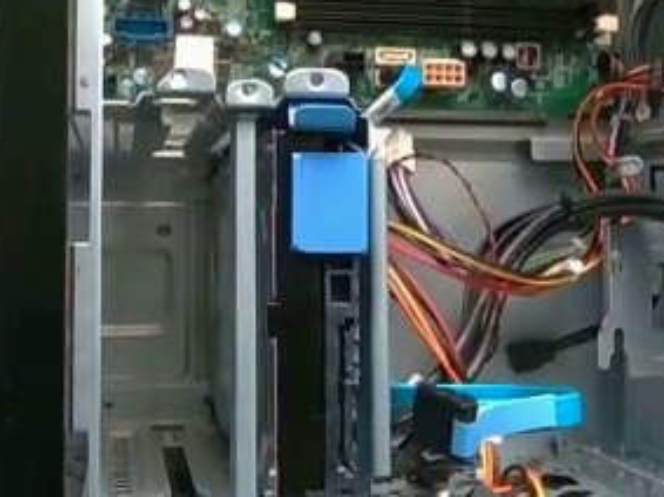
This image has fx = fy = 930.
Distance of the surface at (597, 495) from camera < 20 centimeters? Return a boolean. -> False
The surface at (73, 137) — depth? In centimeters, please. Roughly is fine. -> About 22 centimeters.
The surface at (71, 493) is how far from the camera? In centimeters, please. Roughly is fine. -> About 22 centimeters.
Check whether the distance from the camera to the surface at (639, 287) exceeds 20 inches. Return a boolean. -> False
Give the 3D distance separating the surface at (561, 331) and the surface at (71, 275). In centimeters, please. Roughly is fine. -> About 27 centimeters.
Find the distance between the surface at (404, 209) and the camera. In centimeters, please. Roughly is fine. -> About 38 centimeters.
